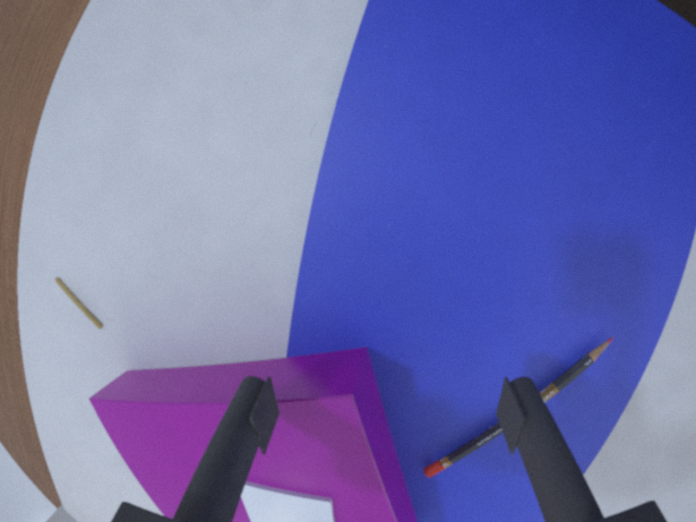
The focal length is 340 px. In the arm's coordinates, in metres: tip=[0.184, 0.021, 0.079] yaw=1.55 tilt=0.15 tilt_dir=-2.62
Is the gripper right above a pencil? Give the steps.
Pencil: at (496, 428)
Spot straight below the gripper: (394, 348)
Offset right in the picture ≈ 0.062 m
Offset up in the picture ≈ -0.051 m
Picture right, in the arm's axes = (cos(yaw), sin(yaw)) = (cos(1.55), sin(1.55)) = (0.021, 1.000)
Picture up, in the arm's axes = (-sin(yaw), cos(yaw)) = (-1.000, 0.021)
Move = offset right × picture right + offset up × picture up = 0.062 × (0.021, 1.000) + (-0.051) × (-1.000, 0.021) = (0.052, 0.061) m
New position = tip + move = (0.184, 0.021) + (0.052, 0.061) = (0.236, 0.082) m
Length of the move = √(0.052² + 0.061²) = 0.080 m
Lined up (within 0.02 m)? 0.080 ≥ 0.02, so no
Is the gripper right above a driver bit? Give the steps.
Driver bit: at (78, 304)
Spot straight below the gripper: (394, 348)
Offset right in the picture ≈ -0.254 m
Offset up in the picture ≈ 0.011 m
Picture right, in the arm's axes = (cos(yaw), sin(yaw)) = (cos(1.55), sin(1.55)) = (0.021, 1.000)
Picture up, in the arm's axes = (-sin(yaw), cos(yaw)) = (-1.000, 0.021)
Move = offset right × picture right + offset up × picture up = -0.254 × (0.021, 1.000) + 0.011 × (-1.000, 0.021) = (-0.016, -0.254) m
New position = tip + move = (0.184, 0.021) + (-0.016, -0.254) = (0.168, -0.233) m
Length of the move = √((-0.016)² + (-0.254)²) = 0.255 m
Lined up (within 0.02 m)? 0.255 ≥ 0.02, so no
